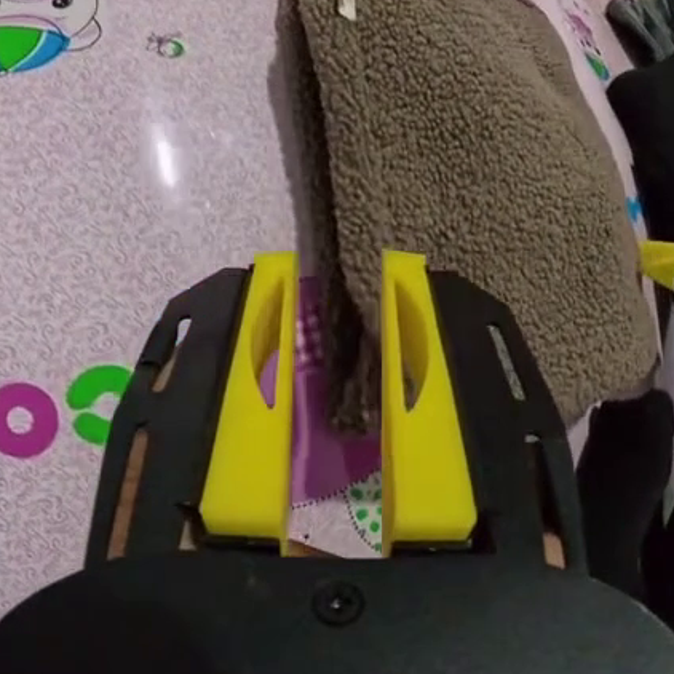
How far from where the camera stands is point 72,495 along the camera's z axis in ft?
0.618

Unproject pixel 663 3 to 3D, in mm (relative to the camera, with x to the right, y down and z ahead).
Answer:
(622, -579, 544)

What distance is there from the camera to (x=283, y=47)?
257 millimetres

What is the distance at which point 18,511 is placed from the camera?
0.175 m

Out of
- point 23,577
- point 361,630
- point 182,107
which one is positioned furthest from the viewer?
point 182,107

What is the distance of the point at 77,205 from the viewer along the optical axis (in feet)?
0.647

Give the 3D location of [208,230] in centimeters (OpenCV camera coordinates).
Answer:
(-6.9, -5.5, 22.8)

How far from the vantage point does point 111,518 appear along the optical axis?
0.066 m

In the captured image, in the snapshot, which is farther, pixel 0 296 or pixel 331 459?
pixel 331 459

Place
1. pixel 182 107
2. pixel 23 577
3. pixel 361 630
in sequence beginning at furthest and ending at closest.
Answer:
pixel 182 107, pixel 23 577, pixel 361 630

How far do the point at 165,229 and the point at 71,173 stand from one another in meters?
0.059

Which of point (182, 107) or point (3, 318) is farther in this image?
point (182, 107)

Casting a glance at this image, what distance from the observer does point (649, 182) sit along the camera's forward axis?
1.477 ft

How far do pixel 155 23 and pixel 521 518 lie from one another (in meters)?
0.302

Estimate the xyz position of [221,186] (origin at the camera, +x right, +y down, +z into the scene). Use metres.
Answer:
(-0.064, -0.082, 0.233)

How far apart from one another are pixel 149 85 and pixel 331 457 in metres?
0.237

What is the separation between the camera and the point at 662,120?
1.403 feet

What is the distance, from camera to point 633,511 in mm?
288

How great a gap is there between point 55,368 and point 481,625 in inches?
8.10

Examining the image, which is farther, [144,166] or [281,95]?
[281,95]

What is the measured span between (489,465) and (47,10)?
12.28 inches

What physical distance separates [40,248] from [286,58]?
0.195 meters

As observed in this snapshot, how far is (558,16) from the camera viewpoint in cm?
45.6
